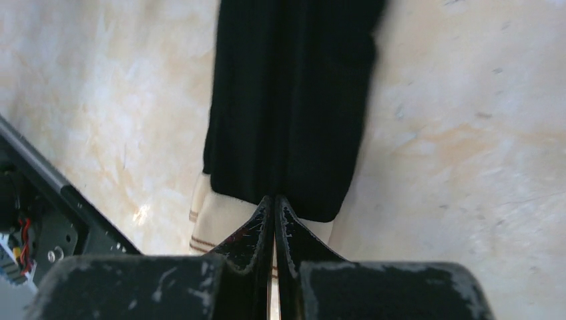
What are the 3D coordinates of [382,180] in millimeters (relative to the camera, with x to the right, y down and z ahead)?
(48, 9, 140)

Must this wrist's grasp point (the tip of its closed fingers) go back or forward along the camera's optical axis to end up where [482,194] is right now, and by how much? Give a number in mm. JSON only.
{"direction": "back", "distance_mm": 26}

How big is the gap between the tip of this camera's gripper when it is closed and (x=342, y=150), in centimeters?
4.3

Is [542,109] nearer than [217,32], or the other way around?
[542,109]

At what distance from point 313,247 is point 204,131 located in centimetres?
12.3

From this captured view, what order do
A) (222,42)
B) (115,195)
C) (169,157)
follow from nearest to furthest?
(222,42)
(169,157)
(115,195)

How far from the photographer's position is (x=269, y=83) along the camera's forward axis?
15.7cm

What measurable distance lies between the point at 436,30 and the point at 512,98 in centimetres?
4.2

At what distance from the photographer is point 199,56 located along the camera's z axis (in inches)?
6.99

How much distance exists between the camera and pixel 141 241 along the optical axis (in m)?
0.220

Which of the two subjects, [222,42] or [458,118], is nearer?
[458,118]

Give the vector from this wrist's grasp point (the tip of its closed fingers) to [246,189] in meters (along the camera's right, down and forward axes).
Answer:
(-0.018, -0.004, 0.021)

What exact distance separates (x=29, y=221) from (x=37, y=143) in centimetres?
7.2

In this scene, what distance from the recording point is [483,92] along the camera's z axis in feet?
0.391

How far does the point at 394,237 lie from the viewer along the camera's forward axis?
5.54 inches

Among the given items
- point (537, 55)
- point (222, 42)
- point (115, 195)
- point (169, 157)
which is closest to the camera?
point (537, 55)

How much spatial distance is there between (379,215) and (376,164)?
0.025 meters

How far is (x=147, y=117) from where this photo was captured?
0.202m

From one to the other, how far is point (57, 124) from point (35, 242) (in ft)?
0.372

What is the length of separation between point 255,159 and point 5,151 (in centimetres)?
27.7

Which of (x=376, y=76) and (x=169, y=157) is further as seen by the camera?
(x=169, y=157)

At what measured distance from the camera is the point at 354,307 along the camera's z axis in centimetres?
3.1

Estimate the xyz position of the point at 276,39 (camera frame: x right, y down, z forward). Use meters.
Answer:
(-0.004, -0.065, 0.153)

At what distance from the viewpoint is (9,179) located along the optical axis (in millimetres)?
257

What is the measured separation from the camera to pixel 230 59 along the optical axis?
0.166m

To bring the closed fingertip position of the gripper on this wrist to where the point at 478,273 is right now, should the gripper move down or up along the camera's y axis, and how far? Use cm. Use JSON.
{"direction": "down", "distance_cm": 2.9}

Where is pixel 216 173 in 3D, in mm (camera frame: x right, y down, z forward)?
(-41, 7, 176)
